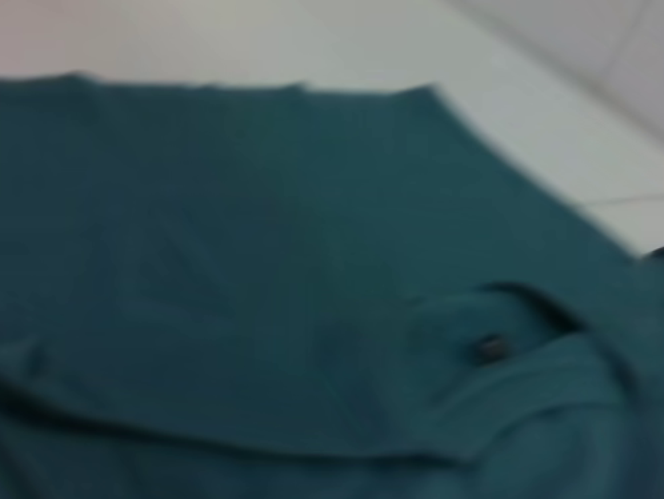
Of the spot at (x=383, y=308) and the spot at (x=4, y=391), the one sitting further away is the spot at (x=383, y=308).
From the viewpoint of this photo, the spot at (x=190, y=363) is 355mm away.
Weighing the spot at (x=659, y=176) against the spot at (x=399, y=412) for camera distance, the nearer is the spot at (x=399, y=412).
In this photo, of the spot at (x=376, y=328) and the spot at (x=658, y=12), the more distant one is the spot at (x=658, y=12).
